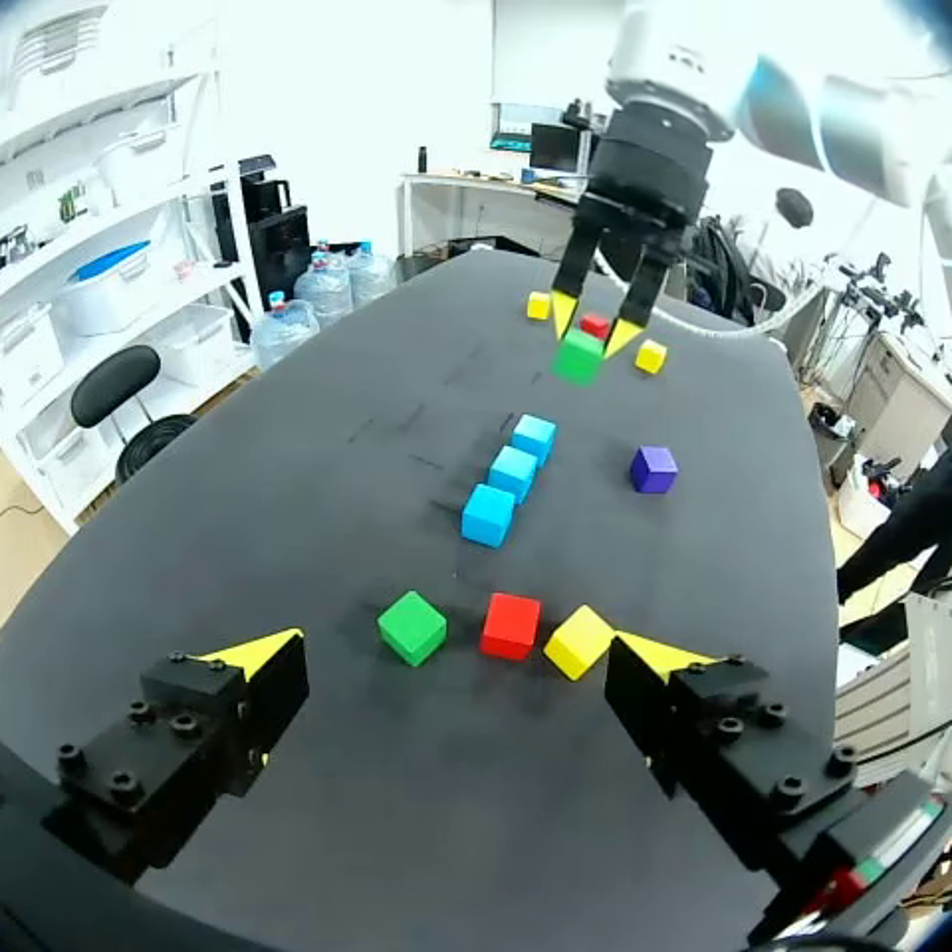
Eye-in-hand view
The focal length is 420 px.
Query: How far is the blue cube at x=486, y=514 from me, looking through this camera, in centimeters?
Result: approximately 29.0 cm
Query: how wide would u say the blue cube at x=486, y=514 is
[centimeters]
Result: approximately 3.5 cm
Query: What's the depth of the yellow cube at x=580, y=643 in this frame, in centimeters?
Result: approximately 22.5 cm
